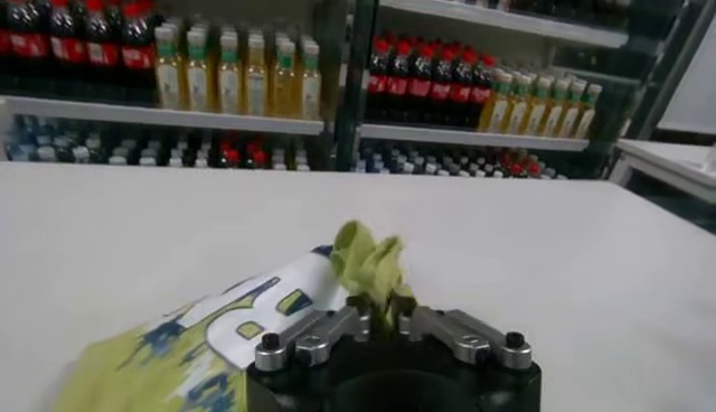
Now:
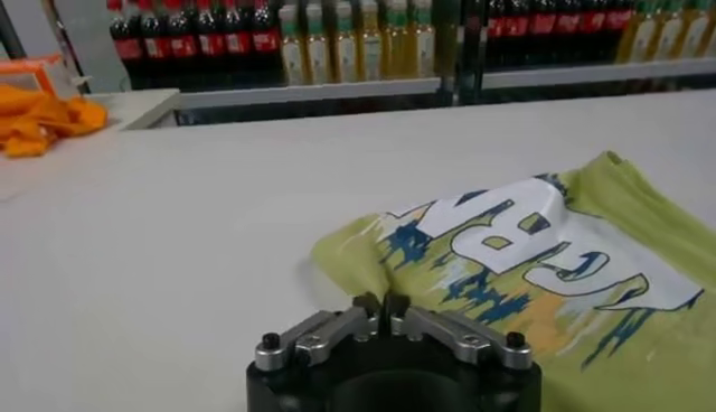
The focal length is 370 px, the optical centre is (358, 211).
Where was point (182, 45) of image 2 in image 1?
[26, 43]
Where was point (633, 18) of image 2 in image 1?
[492, 96]
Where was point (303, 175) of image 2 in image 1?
[112, 247]
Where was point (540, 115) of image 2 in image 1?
[384, 191]
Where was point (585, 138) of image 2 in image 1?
[413, 222]
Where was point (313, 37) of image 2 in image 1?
[193, 63]
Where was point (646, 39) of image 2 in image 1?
[501, 115]
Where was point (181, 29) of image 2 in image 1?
[27, 26]
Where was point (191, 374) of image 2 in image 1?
out of view
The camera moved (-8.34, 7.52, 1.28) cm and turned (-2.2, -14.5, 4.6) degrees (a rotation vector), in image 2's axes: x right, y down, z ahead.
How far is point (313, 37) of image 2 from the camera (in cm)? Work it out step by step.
In image 1: (193, 63)
Lens distortion: small
With the camera's turn undone = (193, 63) rotated by (2.2, 14.5, -4.6) degrees = (283, 68)
Parallax in y = 68 - 37 = 31 px
Pixels from centre = 68 - 211 = -143 px
Depth = (focal length × move down - pixels from centre × move ahead) / parallax = (370 × 7.52 - (-143) × 1.28) / 31 = (2782.4 - (-183.04)) / 31 = 2965.44 / 31 = 95.7 cm
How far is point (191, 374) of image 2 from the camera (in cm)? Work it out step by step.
In image 1: out of view, so can't triangulate
Depth by eye ≈ 20.2 cm
